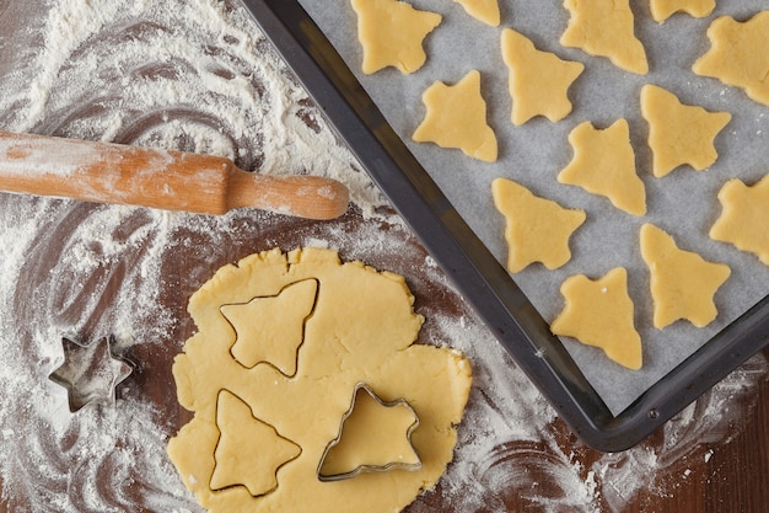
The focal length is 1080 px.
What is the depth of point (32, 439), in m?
0.752
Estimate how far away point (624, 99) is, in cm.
69.3
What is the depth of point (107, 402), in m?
0.747
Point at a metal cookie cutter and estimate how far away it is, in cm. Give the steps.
Location: (365, 465)
Edges: (323, 481), (410, 406)
Span in the image = √((410 − 323)² + (481 − 406)²) = 115 px
True span ≈ 7.7 cm
Distance from the camera = focal length × true span ÷ span in the image = 1080 × 7.7 ÷ 115 = 72.3 cm
